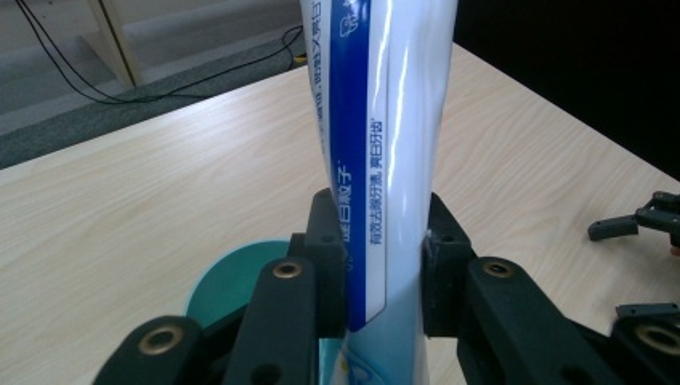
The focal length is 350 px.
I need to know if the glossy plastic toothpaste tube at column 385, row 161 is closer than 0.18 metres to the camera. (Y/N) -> Y
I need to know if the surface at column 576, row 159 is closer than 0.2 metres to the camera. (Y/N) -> N
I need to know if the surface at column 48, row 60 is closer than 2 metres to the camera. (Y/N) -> Y
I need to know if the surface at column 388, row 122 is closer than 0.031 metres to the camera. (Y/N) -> N
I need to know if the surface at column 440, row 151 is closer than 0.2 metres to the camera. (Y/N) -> N
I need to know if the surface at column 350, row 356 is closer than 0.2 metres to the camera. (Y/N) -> Y
